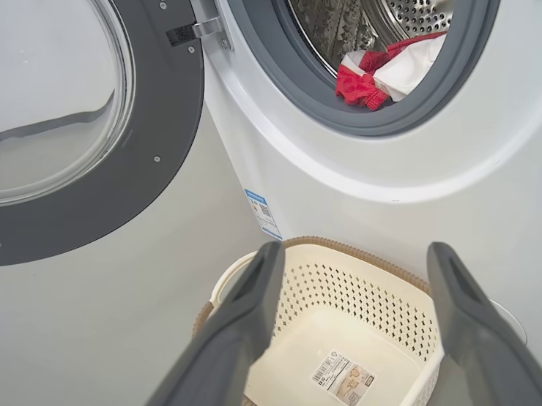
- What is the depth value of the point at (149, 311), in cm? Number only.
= 70.1
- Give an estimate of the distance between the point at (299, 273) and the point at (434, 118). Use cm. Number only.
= 33.0
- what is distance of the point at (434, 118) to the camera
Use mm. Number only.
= 312
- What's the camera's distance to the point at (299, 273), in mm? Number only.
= 559
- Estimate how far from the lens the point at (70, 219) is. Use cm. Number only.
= 51.7
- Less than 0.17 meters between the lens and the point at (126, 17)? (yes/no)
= no
